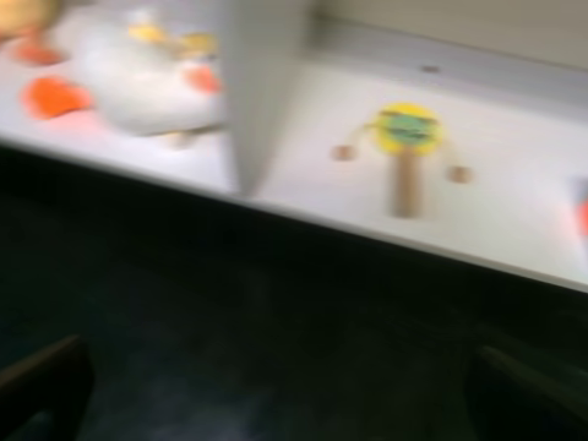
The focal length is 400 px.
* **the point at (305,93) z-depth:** 12.1 in
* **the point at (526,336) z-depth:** 12.6 in
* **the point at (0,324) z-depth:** 12.6 in
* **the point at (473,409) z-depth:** 3.7 in
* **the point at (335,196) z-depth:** 10.9 in
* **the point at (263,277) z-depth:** 13.2 in
